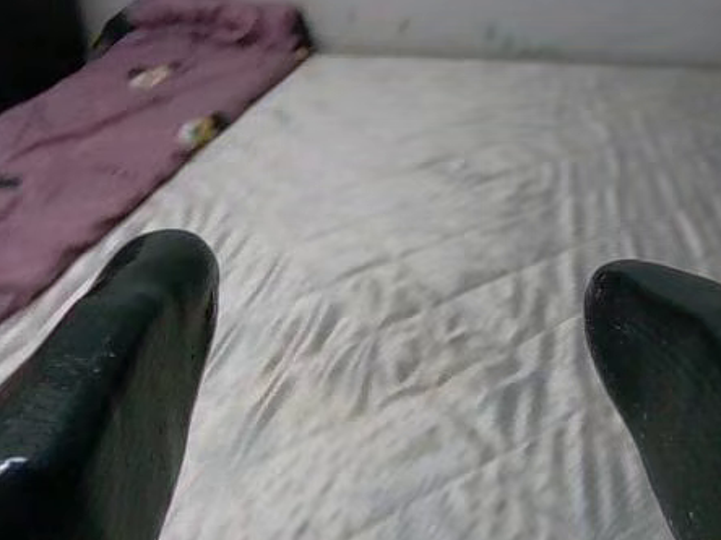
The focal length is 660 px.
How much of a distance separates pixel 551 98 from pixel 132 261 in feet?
3.95

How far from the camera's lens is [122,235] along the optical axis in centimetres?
85.0

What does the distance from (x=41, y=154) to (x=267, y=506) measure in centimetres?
75.3

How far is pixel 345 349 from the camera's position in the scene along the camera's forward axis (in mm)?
649

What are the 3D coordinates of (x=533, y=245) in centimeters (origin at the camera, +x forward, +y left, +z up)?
(78.5, -20.6, 3.0)

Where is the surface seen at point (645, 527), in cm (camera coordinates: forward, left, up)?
(47.6, -20.3, -18.4)

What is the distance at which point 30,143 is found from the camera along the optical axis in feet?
3.45

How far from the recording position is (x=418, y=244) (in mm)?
798

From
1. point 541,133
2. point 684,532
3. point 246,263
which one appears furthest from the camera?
point 541,133

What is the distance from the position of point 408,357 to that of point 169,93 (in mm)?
800

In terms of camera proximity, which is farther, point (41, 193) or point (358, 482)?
point (41, 193)

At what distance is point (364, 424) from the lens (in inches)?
22.43

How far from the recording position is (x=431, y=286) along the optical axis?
72.6cm

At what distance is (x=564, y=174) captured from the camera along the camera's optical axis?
0.93 meters

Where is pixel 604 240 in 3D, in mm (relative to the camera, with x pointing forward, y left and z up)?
(786, -293, 36)

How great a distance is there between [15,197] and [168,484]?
0.96 m

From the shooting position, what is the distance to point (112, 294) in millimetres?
78

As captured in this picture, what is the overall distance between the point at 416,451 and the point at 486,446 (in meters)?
0.06

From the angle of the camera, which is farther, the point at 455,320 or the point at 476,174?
the point at 476,174

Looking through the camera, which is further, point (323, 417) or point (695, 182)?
point (695, 182)

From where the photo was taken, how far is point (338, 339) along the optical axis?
66.1 centimetres

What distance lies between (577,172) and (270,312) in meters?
0.50

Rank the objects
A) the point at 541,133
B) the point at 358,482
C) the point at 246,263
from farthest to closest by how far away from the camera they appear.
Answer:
1. the point at 541,133
2. the point at 246,263
3. the point at 358,482
